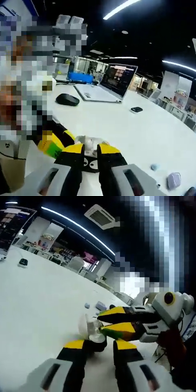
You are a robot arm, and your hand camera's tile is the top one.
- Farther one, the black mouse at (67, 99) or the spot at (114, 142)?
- It's the black mouse at (67, 99).
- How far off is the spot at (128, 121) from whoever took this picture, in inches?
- About 13.1 inches.
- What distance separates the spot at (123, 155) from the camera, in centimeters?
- Around 16.1 centimeters.
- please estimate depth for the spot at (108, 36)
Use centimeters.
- That's 302.2 centimeters.
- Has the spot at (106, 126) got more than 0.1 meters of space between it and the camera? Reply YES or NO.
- YES
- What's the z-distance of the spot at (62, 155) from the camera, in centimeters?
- It's about 6.5 centimeters away.
